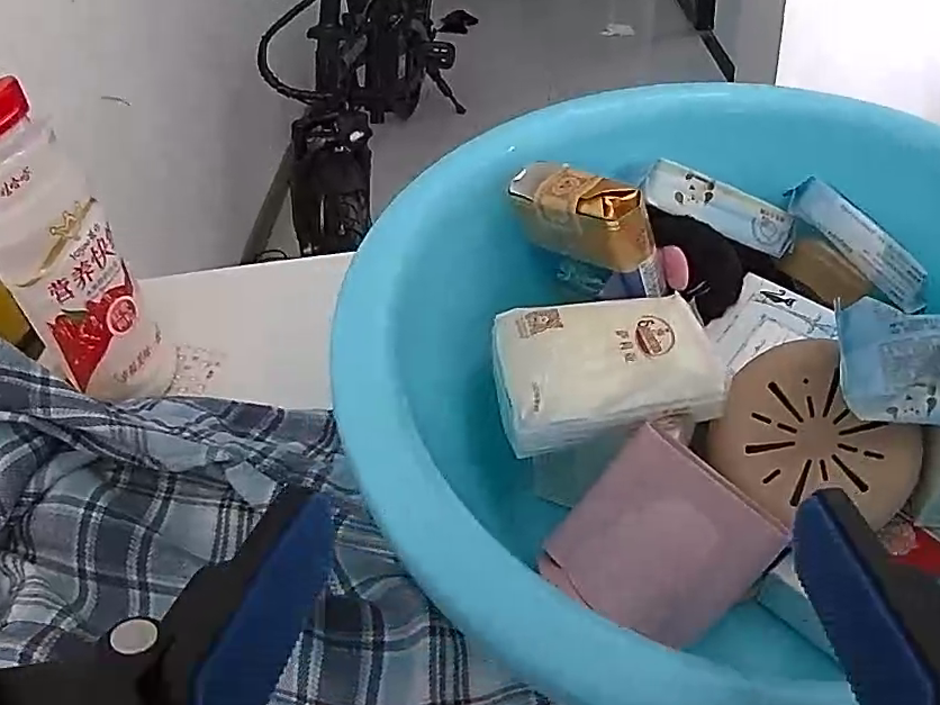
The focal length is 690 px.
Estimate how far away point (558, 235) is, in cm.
26.7
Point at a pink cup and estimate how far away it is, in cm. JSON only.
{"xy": [659, 550], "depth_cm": 21.2}
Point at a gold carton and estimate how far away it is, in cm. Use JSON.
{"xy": [575, 213], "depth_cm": 25.0}
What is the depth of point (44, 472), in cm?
23.8
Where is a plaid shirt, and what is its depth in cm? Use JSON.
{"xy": [37, 505], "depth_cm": 22.9}
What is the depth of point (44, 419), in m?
0.240
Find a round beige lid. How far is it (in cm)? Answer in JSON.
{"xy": [811, 449], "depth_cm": 23.0}
